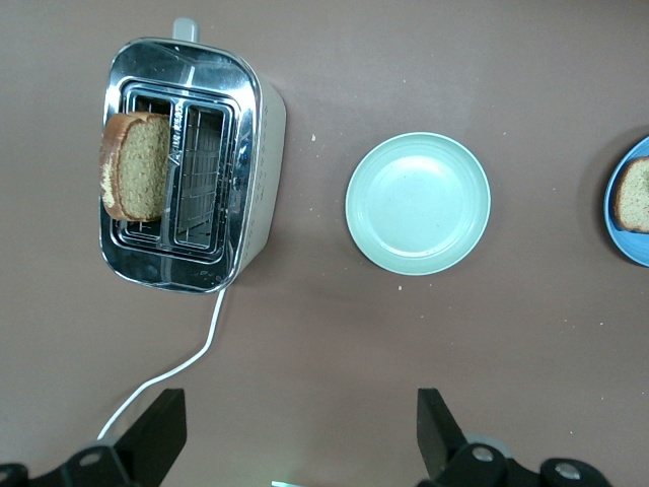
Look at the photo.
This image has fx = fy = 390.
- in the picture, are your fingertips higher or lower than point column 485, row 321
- lower
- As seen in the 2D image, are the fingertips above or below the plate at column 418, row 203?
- below
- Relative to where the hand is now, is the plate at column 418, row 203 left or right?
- right
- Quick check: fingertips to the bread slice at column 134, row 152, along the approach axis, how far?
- 8.1 inches
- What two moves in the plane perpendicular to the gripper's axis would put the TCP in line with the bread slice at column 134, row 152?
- left 6.6 inches / up 5.2 inches
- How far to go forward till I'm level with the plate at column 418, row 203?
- 15.9 inches
